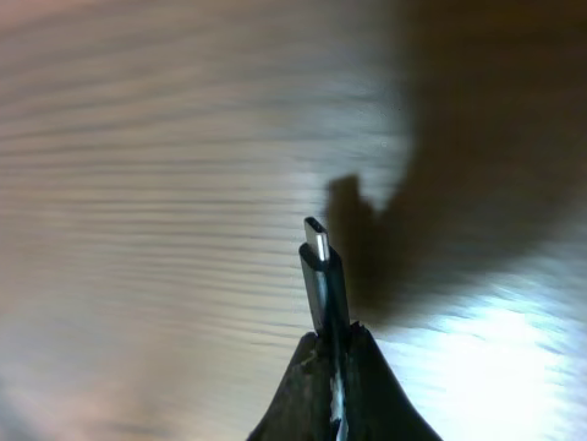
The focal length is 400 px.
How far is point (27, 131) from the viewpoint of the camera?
0.117m

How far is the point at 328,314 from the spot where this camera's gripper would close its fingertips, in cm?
1.8

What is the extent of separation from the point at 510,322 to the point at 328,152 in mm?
52

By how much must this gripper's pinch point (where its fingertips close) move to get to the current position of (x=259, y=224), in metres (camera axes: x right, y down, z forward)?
(-0.015, -0.033, 0.002)

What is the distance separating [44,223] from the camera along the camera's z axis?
14.1 centimetres

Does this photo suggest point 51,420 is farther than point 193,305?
Yes

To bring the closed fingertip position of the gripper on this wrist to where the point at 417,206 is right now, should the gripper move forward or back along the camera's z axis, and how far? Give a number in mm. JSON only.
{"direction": "back", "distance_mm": 19}

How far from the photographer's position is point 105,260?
137 millimetres

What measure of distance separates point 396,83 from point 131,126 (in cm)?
6.5

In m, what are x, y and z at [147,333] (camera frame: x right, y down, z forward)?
(-0.054, 0.042, 0.153)

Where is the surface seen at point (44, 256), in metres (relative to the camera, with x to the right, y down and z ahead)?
(-0.092, 0.013, 0.155)

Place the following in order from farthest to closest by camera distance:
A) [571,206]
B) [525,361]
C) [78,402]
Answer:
1. [78,402]
2. [525,361]
3. [571,206]

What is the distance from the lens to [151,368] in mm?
169

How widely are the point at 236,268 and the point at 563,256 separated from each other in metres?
0.077

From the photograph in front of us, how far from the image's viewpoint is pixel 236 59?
0.248 ft

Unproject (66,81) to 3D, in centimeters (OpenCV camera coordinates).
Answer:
(-5.4, -3.3, 9.9)

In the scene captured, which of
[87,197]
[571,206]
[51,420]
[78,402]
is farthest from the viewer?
[51,420]

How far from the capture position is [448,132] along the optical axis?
0.214 feet

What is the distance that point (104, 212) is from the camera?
0.122 metres

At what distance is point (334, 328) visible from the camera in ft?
0.277

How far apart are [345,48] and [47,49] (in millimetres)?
74

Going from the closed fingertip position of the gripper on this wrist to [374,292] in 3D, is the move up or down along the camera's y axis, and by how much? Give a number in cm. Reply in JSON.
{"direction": "up", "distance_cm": 1.8}

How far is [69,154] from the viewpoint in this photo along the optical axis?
0.115m

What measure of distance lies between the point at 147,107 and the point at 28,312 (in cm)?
15.1

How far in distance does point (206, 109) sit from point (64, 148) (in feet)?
0.174

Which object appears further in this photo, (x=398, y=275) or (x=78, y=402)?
(x=78, y=402)
